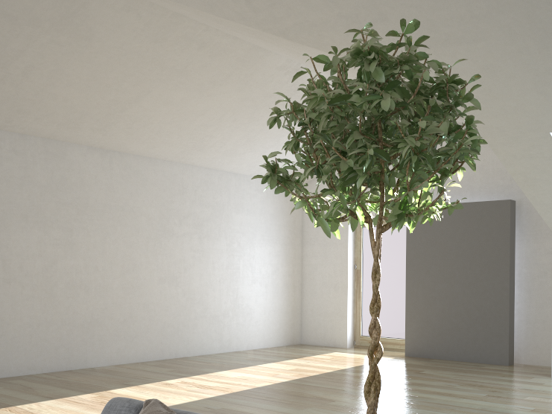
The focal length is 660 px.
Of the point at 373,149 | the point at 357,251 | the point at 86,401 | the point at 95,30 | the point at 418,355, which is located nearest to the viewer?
the point at 373,149

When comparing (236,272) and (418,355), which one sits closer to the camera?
(418,355)

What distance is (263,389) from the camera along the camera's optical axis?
667 cm

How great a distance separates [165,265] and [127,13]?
381 centimetres

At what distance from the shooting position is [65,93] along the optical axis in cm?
738

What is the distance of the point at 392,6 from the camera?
5041mm

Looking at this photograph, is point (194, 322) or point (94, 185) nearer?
point (94, 185)

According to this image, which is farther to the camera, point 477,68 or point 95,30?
point 95,30

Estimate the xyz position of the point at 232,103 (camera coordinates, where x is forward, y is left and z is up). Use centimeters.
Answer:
(846, 53, 128)

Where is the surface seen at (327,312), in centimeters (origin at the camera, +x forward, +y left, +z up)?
(1103, -87, -178)

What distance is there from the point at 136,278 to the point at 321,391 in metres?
3.40

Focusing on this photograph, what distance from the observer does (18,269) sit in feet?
25.2

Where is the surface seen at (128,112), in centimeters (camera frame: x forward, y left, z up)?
(805, 172, 109)

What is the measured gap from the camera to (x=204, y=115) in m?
8.57

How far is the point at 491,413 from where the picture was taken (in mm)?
5457

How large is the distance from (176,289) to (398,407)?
176 inches

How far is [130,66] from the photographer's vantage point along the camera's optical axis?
7241mm

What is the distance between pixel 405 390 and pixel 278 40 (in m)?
3.65

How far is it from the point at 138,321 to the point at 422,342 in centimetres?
405

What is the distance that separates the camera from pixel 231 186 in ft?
33.9

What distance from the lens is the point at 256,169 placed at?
1050cm

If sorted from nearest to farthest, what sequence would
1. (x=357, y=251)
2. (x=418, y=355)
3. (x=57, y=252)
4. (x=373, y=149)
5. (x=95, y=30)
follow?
(x=373, y=149) → (x=95, y=30) → (x=57, y=252) → (x=418, y=355) → (x=357, y=251)

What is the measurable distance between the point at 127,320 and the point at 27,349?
1400mm
